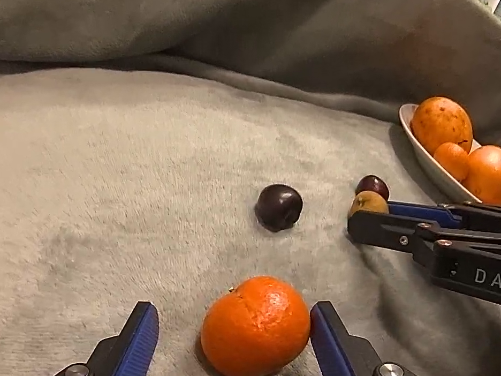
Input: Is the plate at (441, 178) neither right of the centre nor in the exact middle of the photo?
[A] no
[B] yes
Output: A
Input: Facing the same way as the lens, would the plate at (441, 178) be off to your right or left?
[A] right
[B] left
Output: A
